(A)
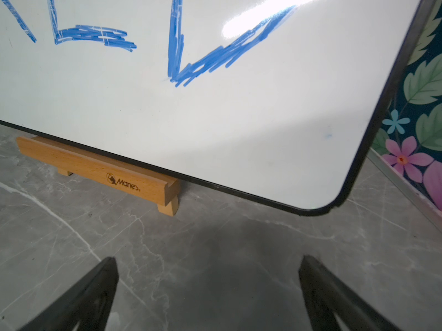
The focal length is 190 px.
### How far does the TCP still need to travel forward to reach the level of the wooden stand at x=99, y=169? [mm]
approximately 91mm

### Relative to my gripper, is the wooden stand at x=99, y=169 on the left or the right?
left

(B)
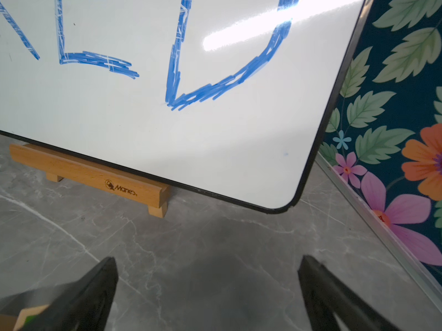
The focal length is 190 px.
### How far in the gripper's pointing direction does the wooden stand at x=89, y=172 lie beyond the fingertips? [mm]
approximately 110mm

